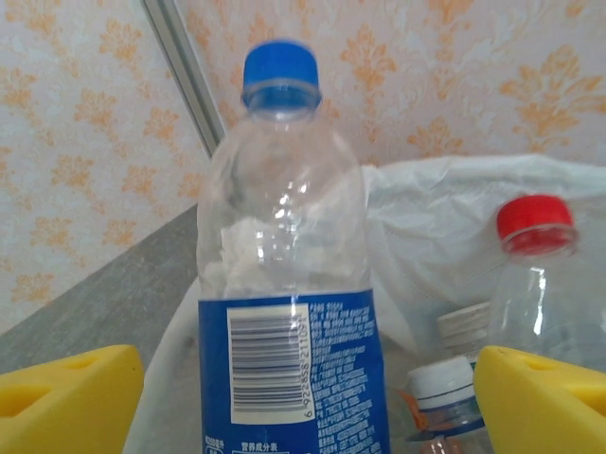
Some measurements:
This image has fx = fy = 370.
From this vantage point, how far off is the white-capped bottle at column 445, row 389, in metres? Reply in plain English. Looking through the camera, the white-capped bottle at column 445, row 389 is about 0.176 m away.
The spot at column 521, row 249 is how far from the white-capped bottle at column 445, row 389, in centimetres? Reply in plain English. A string stretched from the white-capped bottle at column 445, row 389 to the spot at column 521, row 249 would measure 7.6 cm.
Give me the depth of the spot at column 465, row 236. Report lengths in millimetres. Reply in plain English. The z-distance from the camera to the spot at column 465, row 236 is 202 mm.
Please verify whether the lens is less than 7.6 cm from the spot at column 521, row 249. No.
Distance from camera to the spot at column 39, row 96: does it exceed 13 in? Yes.
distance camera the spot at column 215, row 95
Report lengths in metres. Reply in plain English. Seen from the camera, the spot at column 215, row 95 lies at a depth of 0.558 m.
